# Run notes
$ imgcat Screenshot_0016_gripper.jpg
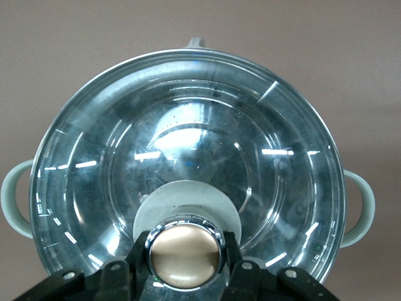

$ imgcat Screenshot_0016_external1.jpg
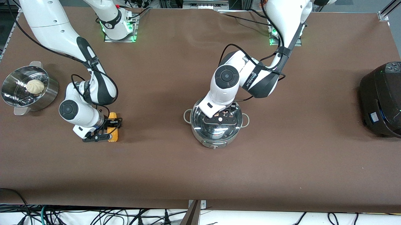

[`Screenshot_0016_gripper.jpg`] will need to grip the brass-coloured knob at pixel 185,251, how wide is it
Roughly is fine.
4 centimetres
